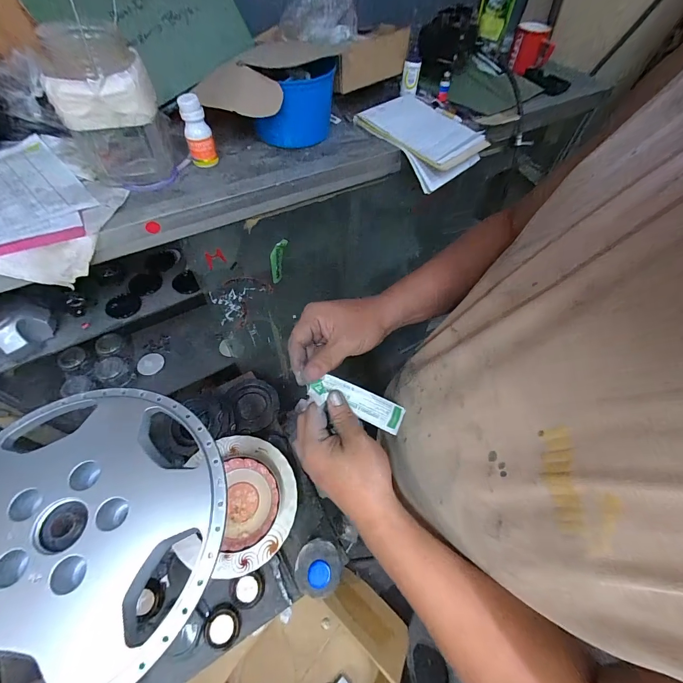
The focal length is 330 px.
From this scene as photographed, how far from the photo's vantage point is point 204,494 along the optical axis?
0.587 m

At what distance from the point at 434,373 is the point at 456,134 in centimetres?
55.6

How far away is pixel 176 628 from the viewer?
1.208 feet

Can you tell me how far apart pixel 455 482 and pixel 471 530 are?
0.039 m

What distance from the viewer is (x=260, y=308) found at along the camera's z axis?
2.656 ft

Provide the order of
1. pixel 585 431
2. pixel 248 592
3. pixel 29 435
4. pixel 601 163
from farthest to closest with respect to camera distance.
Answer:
pixel 248 592
pixel 29 435
pixel 601 163
pixel 585 431

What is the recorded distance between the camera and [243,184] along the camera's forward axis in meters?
0.530

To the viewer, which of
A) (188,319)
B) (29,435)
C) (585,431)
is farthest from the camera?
(188,319)

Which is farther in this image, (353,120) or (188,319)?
(188,319)

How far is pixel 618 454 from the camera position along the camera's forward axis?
0.175 meters

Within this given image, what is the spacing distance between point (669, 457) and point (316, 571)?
42.4 cm

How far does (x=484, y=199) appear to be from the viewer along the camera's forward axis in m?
0.989

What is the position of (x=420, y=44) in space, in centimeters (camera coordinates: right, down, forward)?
(16.7, -62.6, 69.2)

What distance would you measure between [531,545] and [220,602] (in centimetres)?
64.4

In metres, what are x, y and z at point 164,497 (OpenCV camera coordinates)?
(-0.304, 0.268, 0.563)

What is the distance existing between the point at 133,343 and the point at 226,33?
29.53 inches

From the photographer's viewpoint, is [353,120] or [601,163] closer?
[601,163]

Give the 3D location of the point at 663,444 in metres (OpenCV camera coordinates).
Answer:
(0.157, 0.050, 0.160)

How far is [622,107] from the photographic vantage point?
797 millimetres

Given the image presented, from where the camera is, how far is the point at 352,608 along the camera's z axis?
919mm

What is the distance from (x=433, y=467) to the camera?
308mm

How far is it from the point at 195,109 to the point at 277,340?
0.508 meters

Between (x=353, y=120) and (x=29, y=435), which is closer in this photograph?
(x=29, y=435)
